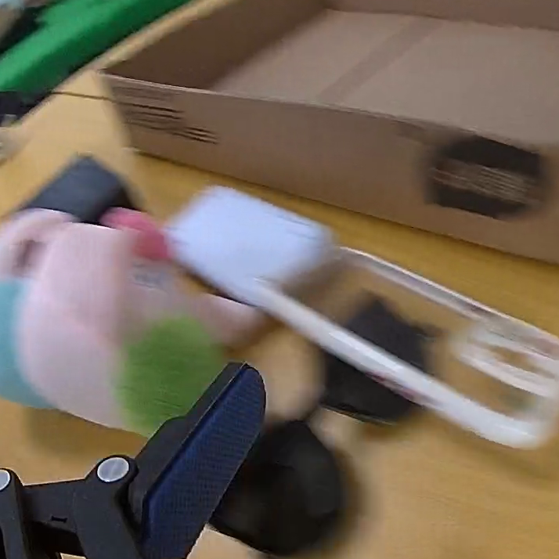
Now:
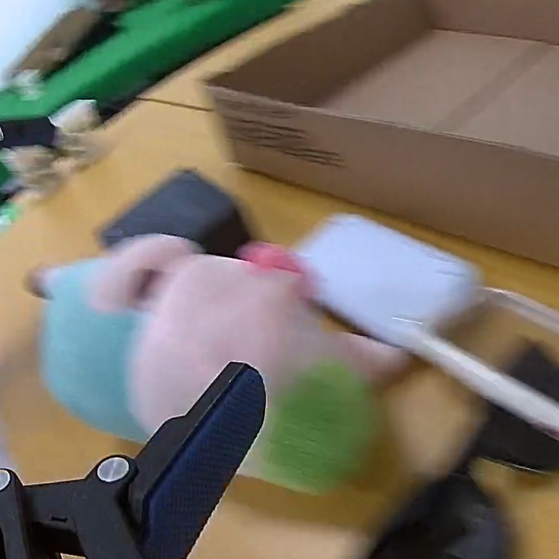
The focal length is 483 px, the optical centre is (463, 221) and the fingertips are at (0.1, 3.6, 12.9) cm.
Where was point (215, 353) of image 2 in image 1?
[83, 309]
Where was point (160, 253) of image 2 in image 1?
[40, 225]
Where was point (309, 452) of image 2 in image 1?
[162, 400]
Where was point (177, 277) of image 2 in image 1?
[52, 245]
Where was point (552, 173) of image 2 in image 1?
[388, 131]
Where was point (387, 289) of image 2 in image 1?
[243, 250]
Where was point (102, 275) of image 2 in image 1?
out of view
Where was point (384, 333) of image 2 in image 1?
[239, 292]
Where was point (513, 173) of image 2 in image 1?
[357, 134]
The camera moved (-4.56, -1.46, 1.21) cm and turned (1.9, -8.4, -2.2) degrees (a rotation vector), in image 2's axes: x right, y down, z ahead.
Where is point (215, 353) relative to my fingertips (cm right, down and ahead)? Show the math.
Match in image 1: (83, 309)
Lens distortion: large, but it mostly cancels out here
With the camera's turn undone = (83, 309) rotated by (-1.9, 8.4, 2.2) degrees = (182, 304)
Parallax in y = 304 - 353 = -49 px
Pixels from centre = 304 - 221 = 83 px
Depth = (focal length × move down - pixels from centre × move ahead) / parallax = (483 × (-1.46) - 83 × 1.21) / (-49) = (-705.18 - 100.43) / (-49) = -805.61 / (-49) = 16.4 cm
Right of the camera ≈ -9.6 cm
Down from the camera ≈ 5.1 cm
Offset = (right, down, depth) - fingertips = (-9.6, 5.1, 16.4) - (0.1, 3.6, 12.9) = (-9.7, 1.5, 3.5) cm
Between the fingers? no
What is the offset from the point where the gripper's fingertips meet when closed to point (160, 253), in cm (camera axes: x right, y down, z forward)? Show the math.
Match in image 1: (40, 225)
Lens distortion: too large to triangulate
Depth ≈ 18.8 cm
Right of the camera ≈ -13.8 cm
Down from the camera ≈ 1.4 cm
Offset = (right, down, depth) - fingertips = (-13.8, 1.4, 18.8) - (0.1, 3.6, 12.9) = (-13.9, -2.2, 5.9) cm
Between the fingers? no
